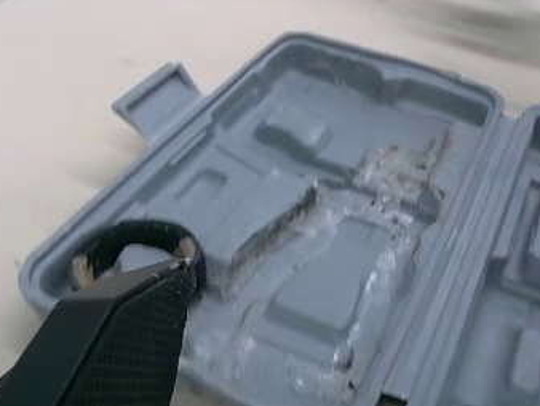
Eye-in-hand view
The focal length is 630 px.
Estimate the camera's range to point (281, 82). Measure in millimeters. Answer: 317 millimeters.
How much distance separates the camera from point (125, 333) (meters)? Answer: 0.077 meters.
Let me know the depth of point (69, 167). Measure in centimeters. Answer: 28.2 centimeters.
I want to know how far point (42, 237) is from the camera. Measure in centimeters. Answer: 25.0 centimeters.
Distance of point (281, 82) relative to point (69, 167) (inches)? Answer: 4.2 inches.
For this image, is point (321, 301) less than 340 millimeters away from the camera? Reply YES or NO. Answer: YES.
